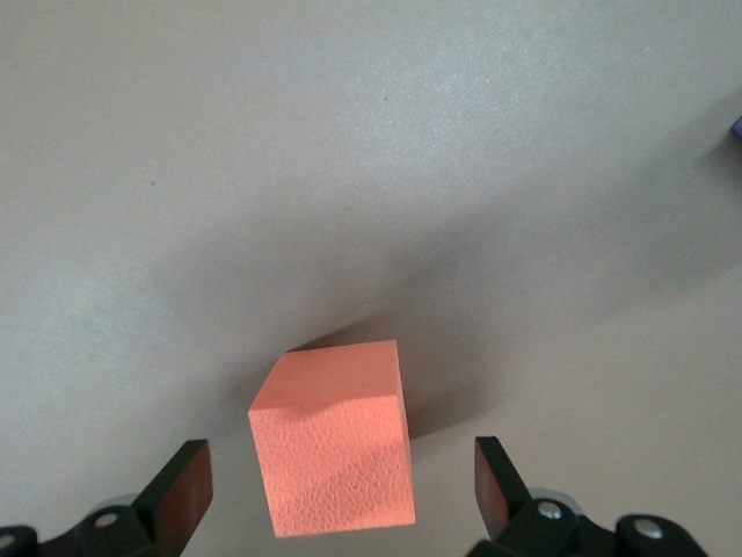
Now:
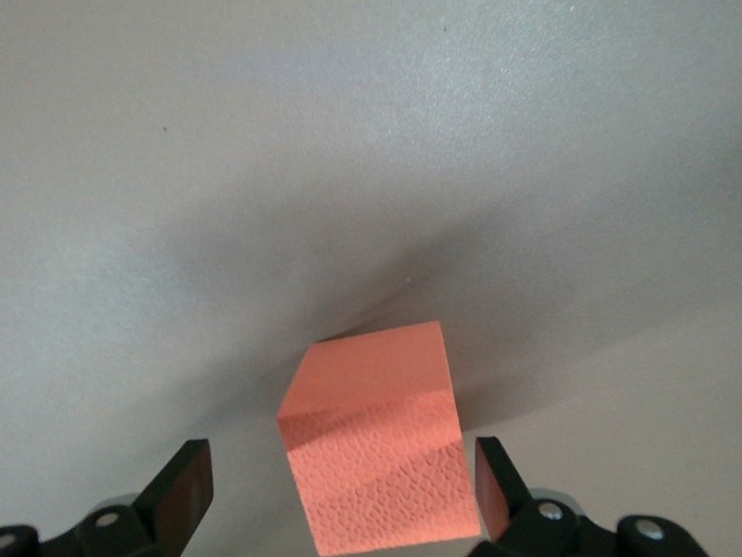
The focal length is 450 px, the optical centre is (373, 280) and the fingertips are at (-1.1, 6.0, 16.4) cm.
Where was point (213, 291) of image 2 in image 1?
[196, 321]
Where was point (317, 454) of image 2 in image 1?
[280, 444]
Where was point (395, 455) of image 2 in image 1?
[347, 449]
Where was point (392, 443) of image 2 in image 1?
[345, 439]
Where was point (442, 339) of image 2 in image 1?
[396, 354]
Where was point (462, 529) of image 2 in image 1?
[399, 517]
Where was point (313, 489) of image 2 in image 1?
[275, 475]
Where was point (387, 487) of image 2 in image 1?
[339, 477]
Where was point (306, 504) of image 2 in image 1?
[268, 488]
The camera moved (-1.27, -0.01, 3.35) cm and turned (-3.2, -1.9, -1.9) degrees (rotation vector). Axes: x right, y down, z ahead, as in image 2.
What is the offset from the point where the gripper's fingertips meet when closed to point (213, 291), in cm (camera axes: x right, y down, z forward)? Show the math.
In image 1: (196, 321)
Lens distortion: small
Corrected for the turn = (196, 321) rotated by (3.2, 1.9, 1.9) degrees = (213, 290)
Shift in y = 290 - 291 = -1 px, too small to triangulate
Estimated depth ≈ 20.1 cm
Right of the camera = (x - centre x) * depth / focal length = (213 - 373) * 20.1 / 450 = -7.1 cm
Down from the camera = (y - centre y) * depth / focal length = (291 - 280) * 20.1 / 450 = 0.5 cm
Offset = (right, down, depth) - fingertips = (-7.1, 0.5, 20.1) - (-1.1, 6.0, 16.4) = (-6.0, -5.5, 3.7) cm
Between the fingers? no
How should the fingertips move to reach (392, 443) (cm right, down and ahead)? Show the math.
In image 1: (345, 439)
Lens distortion: small
Corrected for the turn = (345, 439) rotated by (3.2, 1.9, 1.9) degrees = (356, 410)
Shift in x = 356 - 392 = -36 px
Pixels from centre = 356 - 373 = -17 px
Depth = (focal length * move right - pixels from centre * move ahead) / shift = (450 * (-1.27) - (-17) * 3.35) / (-36) = (-571.5 - (-56.95)) / (-36) = -514.55 / (-36) = 14.3 cm
Right of the camera = (x - centre x) * depth / focal length = (392 - 373) * 14.3 / 450 = 0.6 cm
Down from the camera = (y - centre y) * depth / focal length = (443 - 280) * 14.3 / 450 = 5.2 cm
Offset = (right, down, depth) - fingertips = (0.6, 5.2, 14.3) - (-1.1, 6.0, 16.4) = (1.7, -0.8, -2.1) cm
Between the fingers? yes
